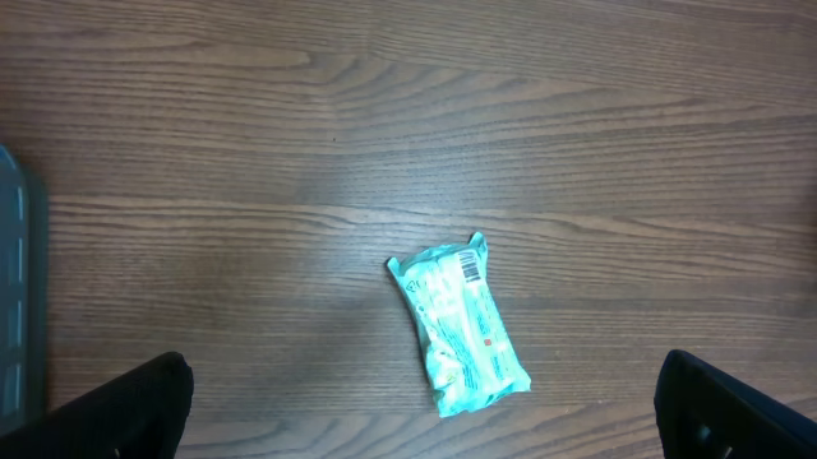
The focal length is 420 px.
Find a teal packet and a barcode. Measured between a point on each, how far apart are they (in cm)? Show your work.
Teal packet: pixel (475, 369), depth ≈ 30.9 cm
Barcode: pixel (466, 255), depth ≈ 32.0 cm
Difference in the image plane ≈ 8.4 cm
Depth difference = 32.0 - 30.9 = 1.1 cm
Straight-line distance = √(difference in the image plane² + depth difference²) = √(8.4² + 1.1²) = 8.5 cm
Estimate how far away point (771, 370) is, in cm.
39.2
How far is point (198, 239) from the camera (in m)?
0.305
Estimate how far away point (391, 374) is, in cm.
32.5
